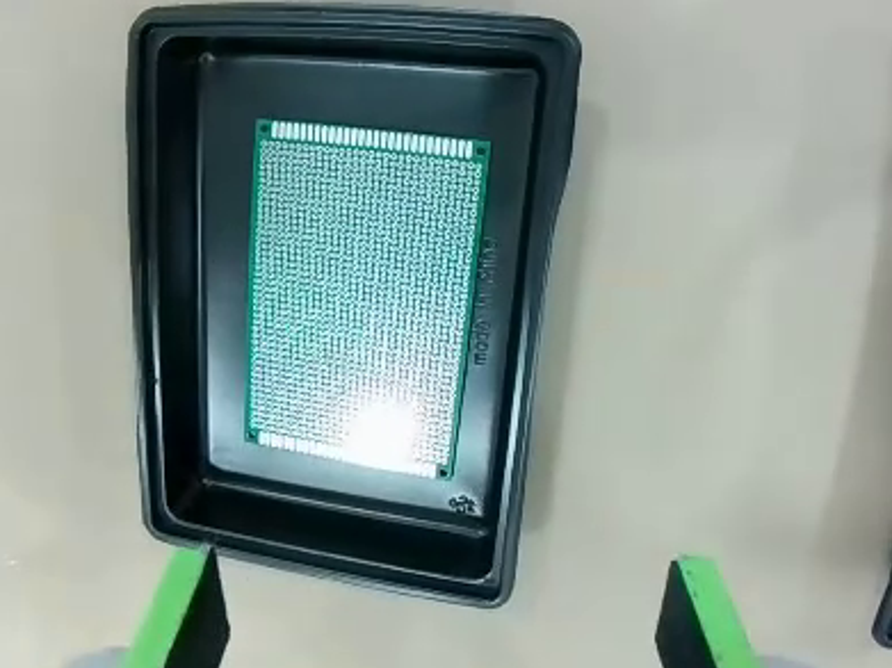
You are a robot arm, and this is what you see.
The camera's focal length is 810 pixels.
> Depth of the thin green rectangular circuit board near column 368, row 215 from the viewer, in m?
0.265 meters
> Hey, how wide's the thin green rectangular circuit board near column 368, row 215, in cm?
7.8 centimeters
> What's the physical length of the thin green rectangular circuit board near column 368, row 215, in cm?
11.8 centimeters
